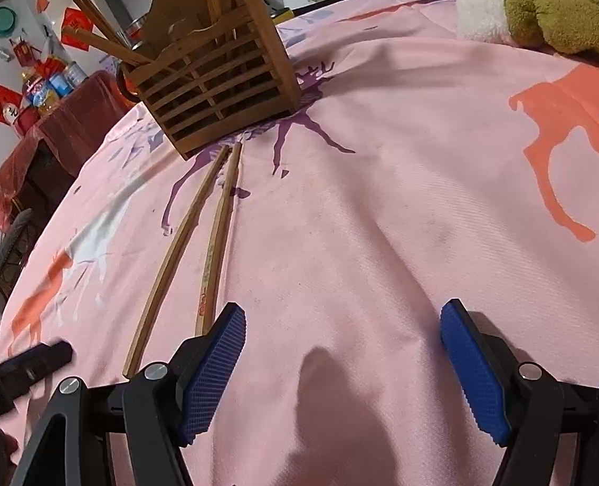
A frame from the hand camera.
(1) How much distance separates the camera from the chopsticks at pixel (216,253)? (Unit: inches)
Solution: 7.9 in.
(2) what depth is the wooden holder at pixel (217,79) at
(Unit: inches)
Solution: 10.7 in.
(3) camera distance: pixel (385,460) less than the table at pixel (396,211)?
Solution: Yep.
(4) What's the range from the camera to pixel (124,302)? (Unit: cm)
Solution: 22.0 cm.
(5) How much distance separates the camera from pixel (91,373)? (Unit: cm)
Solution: 18.9 cm.
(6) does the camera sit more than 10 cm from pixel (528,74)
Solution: Yep.
